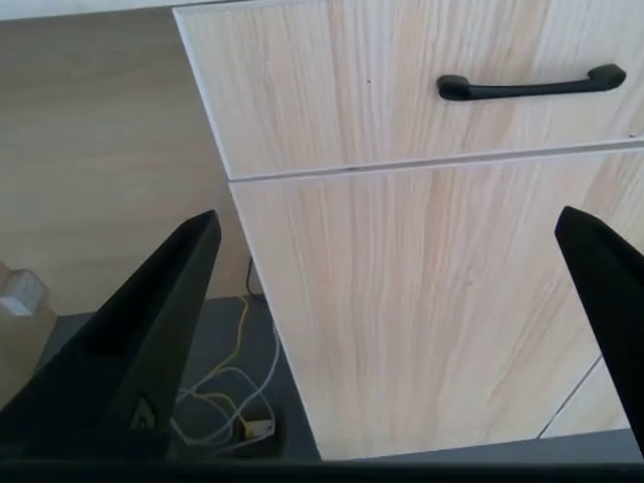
Has the surface at x=124, y=116 got more than 400 millimeters of space between it and the camera?
Answer: Yes.
How far is the surface at x=286, y=207 to the surface at x=393, y=431?
Answer: Roughly 648 millimeters.
Does the surface at x=66, y=281 or the surface at x=404, y=118 sit farther from the camera?
Answer: The surface at x=66, y=281.
distance from camera to the surface at x=70, y=95?
Answer: Roughly 802 millimeters.
Depth estimate for the surface at x=286, y=207, please.
Answer: Roughly 389 millimeters.
Guess how far the surface at x=360, y=27 is from the lens.
Answer: Roughly 271 millimeters.
